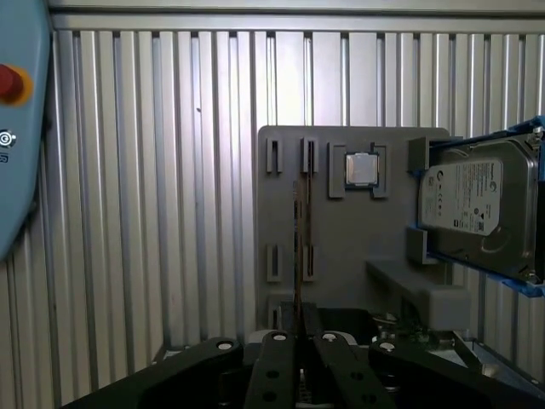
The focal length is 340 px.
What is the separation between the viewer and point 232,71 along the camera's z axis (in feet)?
1.153

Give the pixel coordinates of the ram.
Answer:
(298, 247)

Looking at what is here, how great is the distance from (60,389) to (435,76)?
0.531 meters

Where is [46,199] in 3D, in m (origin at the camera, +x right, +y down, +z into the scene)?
(-0.237, -0.009, 0.349)

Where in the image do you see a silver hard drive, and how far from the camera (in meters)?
(477, 209), 0.264 meters

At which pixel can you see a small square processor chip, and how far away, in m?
[359,169], 0.342 m

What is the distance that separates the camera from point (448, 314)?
0.226 meters

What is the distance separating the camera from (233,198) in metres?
0.359

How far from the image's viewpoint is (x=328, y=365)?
0.091m

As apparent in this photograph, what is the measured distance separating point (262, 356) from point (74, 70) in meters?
0.368

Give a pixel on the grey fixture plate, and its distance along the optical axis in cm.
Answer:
[341,247], 35.8 cm

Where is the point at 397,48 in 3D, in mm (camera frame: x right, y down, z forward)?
(134, -172, 360)

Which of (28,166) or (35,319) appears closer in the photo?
(28,166)

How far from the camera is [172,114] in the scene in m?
0.351

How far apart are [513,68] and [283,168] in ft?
0.912

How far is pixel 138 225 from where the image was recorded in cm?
35.5

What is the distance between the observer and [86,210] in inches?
13.89

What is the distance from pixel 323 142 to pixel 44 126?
28.7cm

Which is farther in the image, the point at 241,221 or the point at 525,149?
the point at 241,221

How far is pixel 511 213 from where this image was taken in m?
0.230
